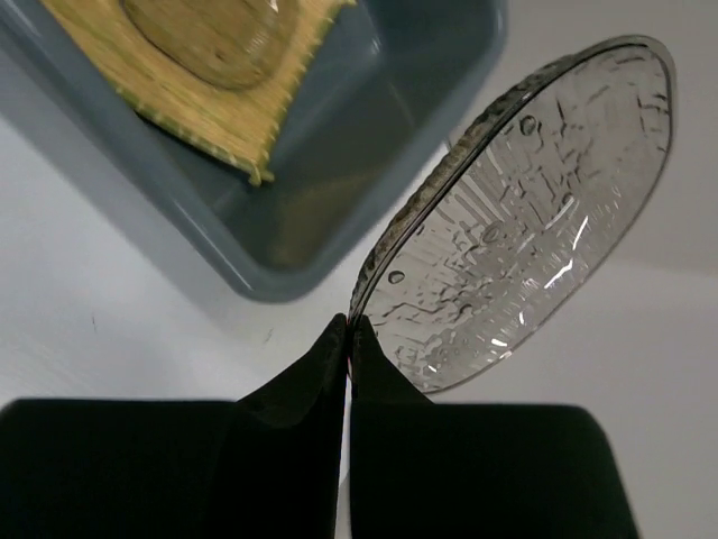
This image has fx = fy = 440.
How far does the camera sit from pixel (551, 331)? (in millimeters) Roughly 604 mm
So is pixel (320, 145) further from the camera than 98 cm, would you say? Nope
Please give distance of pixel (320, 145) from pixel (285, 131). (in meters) Roughly 0.035 m
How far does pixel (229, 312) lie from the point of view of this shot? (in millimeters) Roughly 413 mm
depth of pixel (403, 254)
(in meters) Roughly 0.145 m
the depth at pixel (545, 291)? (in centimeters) Roughly 20.3 cm
